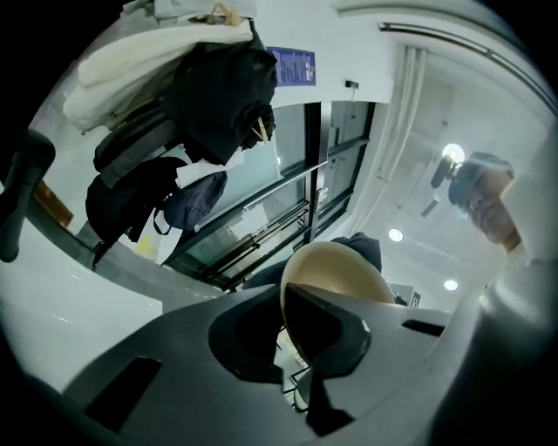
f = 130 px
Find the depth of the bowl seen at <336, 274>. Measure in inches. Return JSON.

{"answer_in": 5.1}

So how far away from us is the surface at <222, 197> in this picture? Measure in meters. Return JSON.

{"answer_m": 1.360}

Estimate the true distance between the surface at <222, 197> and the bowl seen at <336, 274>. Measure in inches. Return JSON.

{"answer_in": 57.2}

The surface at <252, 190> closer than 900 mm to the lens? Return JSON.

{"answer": false}

